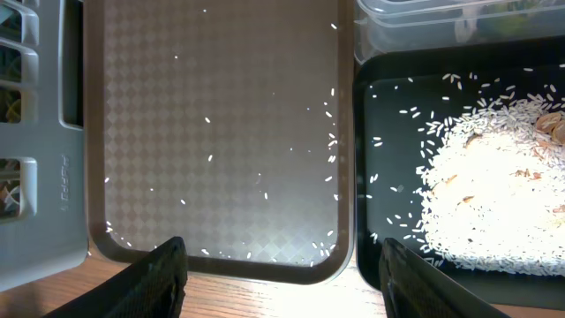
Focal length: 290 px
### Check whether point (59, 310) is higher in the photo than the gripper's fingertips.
No.

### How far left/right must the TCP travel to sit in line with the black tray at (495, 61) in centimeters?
17.2 cm to the right.

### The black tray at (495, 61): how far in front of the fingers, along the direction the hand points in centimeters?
About 16.8 cm.

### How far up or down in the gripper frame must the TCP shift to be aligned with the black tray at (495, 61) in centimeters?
4.7 cm up.

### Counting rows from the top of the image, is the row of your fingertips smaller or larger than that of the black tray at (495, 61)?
Larger.

